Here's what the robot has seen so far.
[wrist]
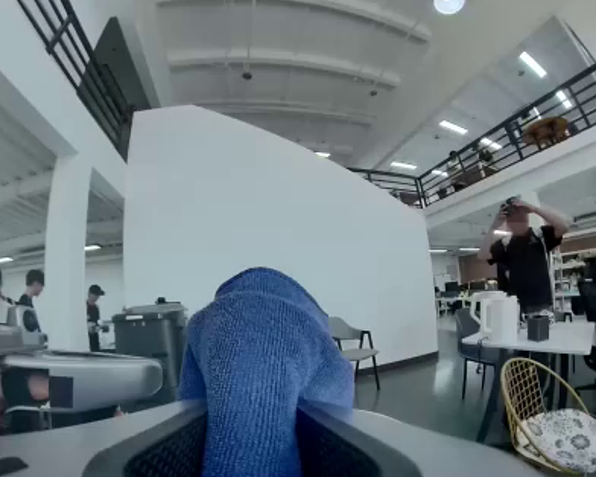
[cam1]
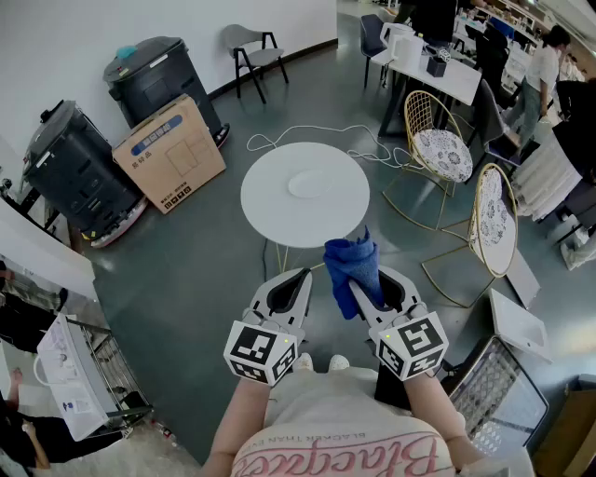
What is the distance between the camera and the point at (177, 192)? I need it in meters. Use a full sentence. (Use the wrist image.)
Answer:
The camera is separated from the point at (177, 192) by 2.38 m.
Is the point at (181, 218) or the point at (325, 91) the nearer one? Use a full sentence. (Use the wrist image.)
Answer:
Of the point at (181, 218) and the point at (325, 91), the shallower in depth is the point at (181, 218).
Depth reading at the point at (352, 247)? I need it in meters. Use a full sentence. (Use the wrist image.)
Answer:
The point at (352, 247) is at a depth of 2.83 m.
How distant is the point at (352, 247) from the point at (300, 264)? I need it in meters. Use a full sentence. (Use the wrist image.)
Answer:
The distance separating the point at (300, 264) and the point at (352, 247) is roughly 0.70 m.
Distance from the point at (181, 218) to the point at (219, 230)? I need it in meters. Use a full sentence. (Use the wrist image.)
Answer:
From the point at (219, 230) to the point at (181, 218) it is 0.45 m.
